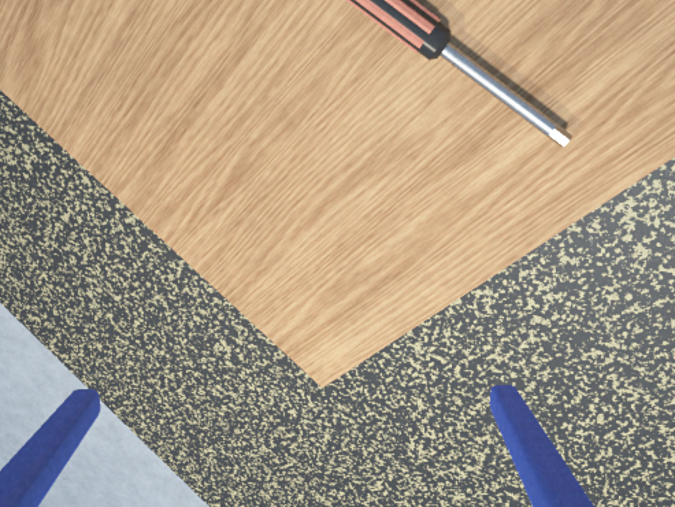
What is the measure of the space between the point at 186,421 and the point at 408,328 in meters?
0.24

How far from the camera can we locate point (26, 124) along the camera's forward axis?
410 mm

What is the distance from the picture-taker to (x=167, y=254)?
430 mm

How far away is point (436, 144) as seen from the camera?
0.33 m

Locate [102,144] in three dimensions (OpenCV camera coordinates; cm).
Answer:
(-15.9, -7.3, 39.7)

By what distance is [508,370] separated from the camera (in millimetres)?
388

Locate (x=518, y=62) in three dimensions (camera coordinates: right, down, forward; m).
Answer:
(0.091, -0.096, 0.291)

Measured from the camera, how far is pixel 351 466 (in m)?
0.48

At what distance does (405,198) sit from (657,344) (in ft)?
0.57

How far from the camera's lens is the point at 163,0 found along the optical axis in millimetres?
333

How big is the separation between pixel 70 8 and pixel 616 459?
0.45 meters

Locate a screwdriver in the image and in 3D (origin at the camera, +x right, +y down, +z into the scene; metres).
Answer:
[430, 37], at (0.045, -0.104, 0.281)

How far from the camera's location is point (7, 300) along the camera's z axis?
514 millimetres

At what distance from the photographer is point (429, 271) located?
14.47 inches
